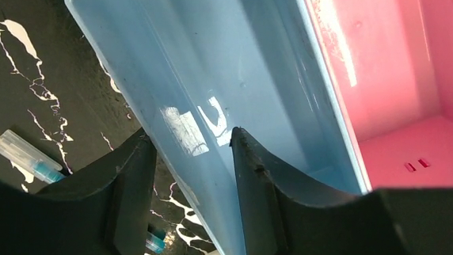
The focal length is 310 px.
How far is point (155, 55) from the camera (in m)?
0.169
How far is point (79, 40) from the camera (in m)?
0.183
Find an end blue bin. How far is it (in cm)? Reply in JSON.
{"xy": [208, 39], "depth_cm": 18.0}
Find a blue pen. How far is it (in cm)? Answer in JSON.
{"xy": [23, 156], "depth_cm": 20.4}
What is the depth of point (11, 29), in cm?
18.0
